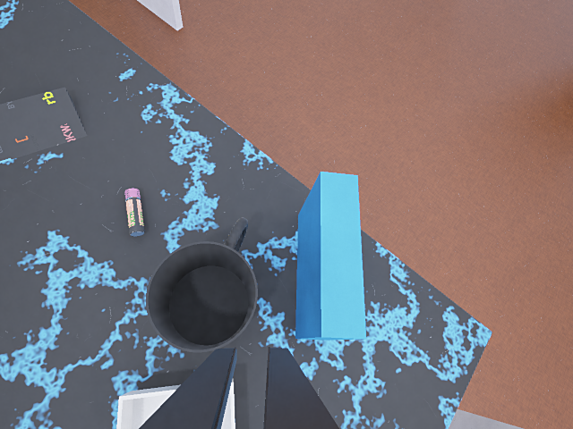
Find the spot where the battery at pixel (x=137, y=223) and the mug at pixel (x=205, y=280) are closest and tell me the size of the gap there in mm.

60 millimeters

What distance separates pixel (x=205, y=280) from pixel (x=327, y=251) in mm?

145 millimeters

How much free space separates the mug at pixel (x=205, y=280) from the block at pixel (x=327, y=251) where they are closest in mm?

46 millimeters

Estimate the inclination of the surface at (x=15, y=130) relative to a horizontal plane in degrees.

14 deg

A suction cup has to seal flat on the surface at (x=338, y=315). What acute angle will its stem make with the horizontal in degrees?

90 deg

